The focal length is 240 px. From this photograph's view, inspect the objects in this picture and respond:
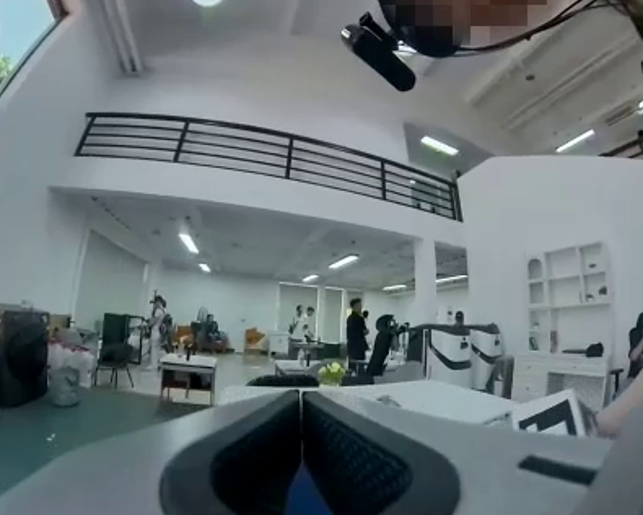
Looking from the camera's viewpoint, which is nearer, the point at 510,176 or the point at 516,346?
the point at 516,346

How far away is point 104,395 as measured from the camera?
1.812 m

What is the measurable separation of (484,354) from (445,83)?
550.4 cm

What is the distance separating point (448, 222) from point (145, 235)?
581.3 centimetres

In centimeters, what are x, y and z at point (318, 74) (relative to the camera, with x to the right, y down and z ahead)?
(0.7, -326.1, 384.1)

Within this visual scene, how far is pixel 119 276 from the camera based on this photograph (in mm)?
4387

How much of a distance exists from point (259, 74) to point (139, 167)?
250.5cm

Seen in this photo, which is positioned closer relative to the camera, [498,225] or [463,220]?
[498,225]

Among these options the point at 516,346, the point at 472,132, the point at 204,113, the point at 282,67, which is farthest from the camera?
the point at 472,132

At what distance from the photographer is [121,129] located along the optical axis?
8.364 feet

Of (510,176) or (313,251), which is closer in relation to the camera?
(510,176)

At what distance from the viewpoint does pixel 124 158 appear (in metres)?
2.371

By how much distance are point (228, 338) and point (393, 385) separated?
5914mm

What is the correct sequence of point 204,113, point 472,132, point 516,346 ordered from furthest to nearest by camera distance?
point 472,132 > point 204,113 > point 516,346

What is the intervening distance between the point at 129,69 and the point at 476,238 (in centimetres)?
613.3

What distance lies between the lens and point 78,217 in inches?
105.79

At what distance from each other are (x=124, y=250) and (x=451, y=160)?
8.449m

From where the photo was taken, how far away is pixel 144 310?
210.31 inches

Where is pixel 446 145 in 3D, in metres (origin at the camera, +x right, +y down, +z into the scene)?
(3.083, -2.728, 5.505)

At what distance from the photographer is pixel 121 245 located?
4.192 m

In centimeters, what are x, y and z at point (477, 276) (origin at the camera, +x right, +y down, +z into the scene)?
(239.4, 26.0, 347.0)

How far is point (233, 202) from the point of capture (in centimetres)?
273.4

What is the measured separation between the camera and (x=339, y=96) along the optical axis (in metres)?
3.906
